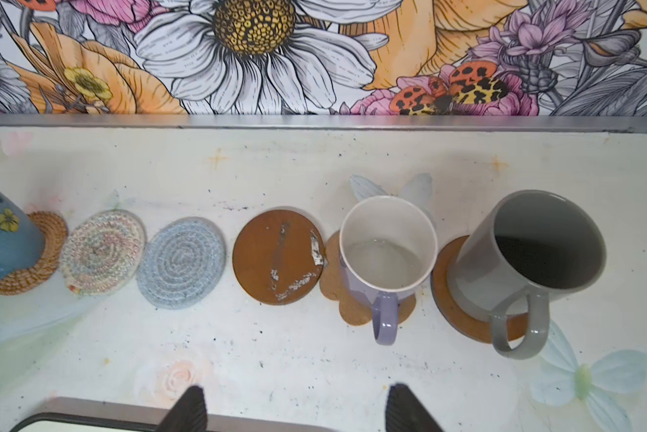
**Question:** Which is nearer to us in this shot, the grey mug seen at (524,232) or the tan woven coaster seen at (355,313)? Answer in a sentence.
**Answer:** From the camera's viewpoint, the closer of the grey mug seen at (524,232) and the tan woven coaster seen at (355,313) is the grey mug.

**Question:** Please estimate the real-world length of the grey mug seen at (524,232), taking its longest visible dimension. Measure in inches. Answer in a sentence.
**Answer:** The span of the grey mug seen at (524,232) along its longest direction is 5.0 in.

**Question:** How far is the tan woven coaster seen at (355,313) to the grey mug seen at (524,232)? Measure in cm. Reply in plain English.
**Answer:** Straight-line distance, the tan woven coaster seen at (355,313) to the grey mug seen at (524,232): 17.8 cm.

